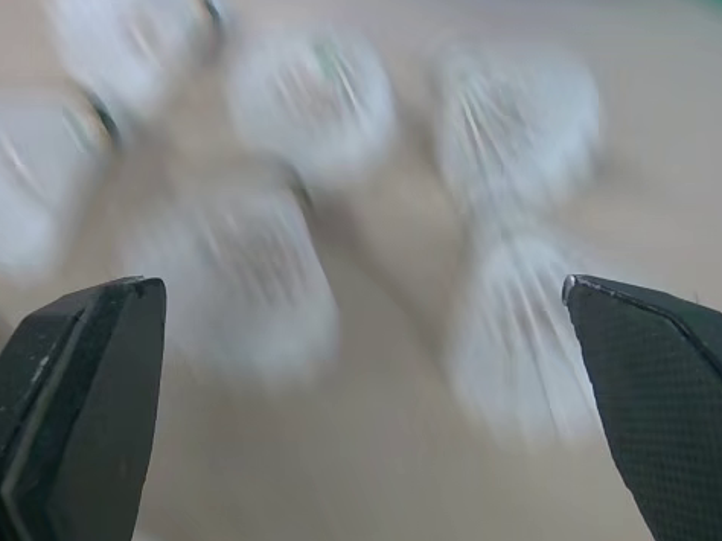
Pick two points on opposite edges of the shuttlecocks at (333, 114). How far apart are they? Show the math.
Real size ≈ 6.8 cm
Opposite edges: (229, 109), (395, 117)
Size in the image = sqrt((395 - 229)^2 + (117 - 109)^2) = 166 px
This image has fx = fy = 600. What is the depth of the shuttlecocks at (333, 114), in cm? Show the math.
Depth = focal length * real size / size in the image = 600 * 6.8 / 166 = 24.6 cm
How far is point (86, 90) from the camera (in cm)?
24.5
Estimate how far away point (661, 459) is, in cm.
7.6
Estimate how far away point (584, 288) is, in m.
0.096
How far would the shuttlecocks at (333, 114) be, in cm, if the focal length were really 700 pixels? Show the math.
Depth = focal length * real size / size in the image = 700 * 6.8 / 166 = 28.7 cm
